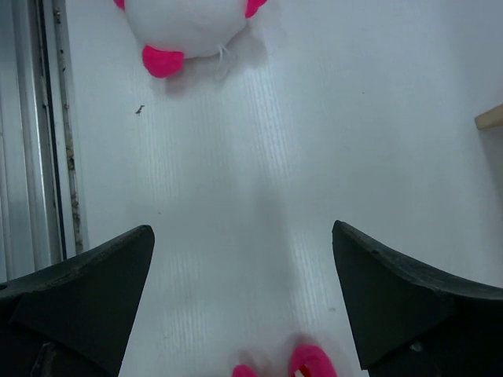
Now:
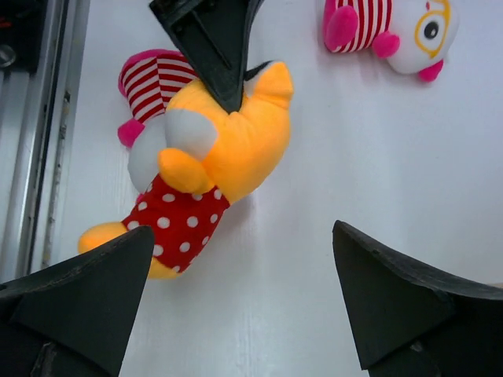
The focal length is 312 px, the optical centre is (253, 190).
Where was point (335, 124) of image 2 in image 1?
out of view
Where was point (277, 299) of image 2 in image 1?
[313, 144]
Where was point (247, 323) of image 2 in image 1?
[283, 171]
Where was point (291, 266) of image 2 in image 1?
[323, 108]
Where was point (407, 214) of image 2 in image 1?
[456, 31]
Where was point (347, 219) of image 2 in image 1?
[382, 48]
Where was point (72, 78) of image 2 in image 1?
out of view
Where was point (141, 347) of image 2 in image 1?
[177, 208]
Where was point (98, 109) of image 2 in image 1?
out of view
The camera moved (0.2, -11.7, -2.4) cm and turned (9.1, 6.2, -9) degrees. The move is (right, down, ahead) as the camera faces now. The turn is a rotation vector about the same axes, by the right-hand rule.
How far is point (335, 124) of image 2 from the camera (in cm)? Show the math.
Same point in image 1: out of view, so can't triangulate
Depth ≈ 43.2 cm
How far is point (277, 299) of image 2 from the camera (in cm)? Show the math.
Same point in image 1: (313, 144)
Lens distortion: small
Without the rotation = (313, 144) rotated by (-9.1, -6.2, 9) degrees = (281, 201)
Parallax in y = 201 − 299 = -98 px
Pixels from centre = 201 − 190 = 11 px
Depth = (focal length × move down − pixels from centre × move ahead) / parallax = (312 × (-11.7) − 11 × (-2.4)) / (-98) = (-3650.4 − (-26.4)) / (-98) = -3624 / (-98) = 37.0 cm
